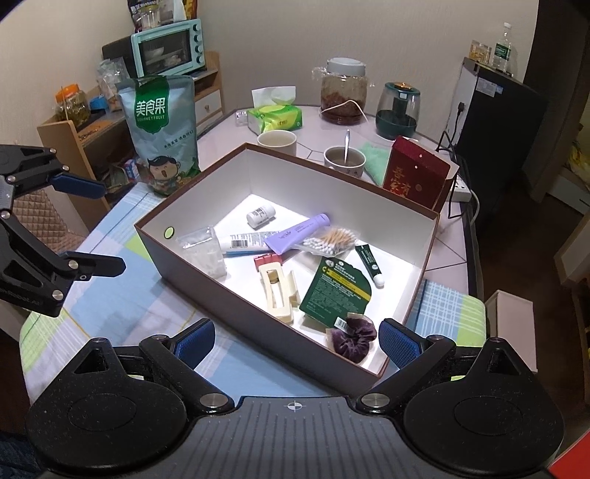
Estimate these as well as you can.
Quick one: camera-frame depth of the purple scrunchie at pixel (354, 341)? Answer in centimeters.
The purple scrunchie at pixel (354, 341) sits about 33.0 cm away.
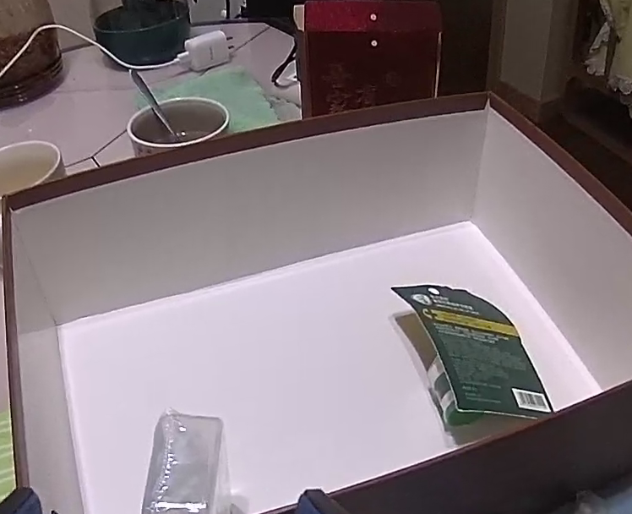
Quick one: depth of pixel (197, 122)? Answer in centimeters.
Pixel (197, 122) sits about 52.3 cm away.
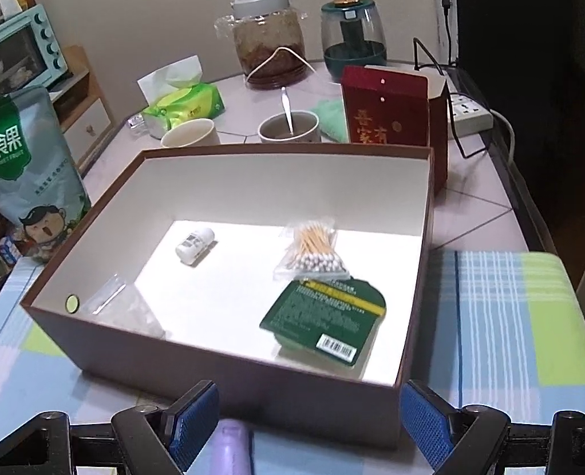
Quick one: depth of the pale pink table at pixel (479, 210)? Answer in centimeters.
The pale pink table at pixel (479, 210) sits about 48.2 cm away.
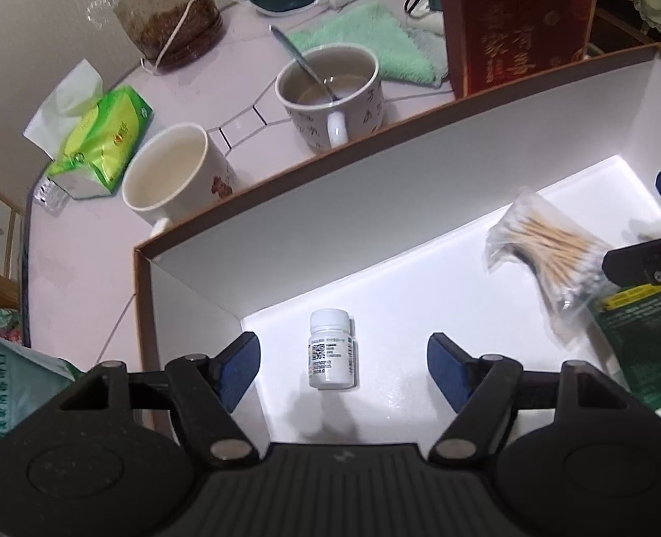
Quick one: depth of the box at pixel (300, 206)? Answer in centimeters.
The box at pixel (300, 206) sits about 18.0 cm away.
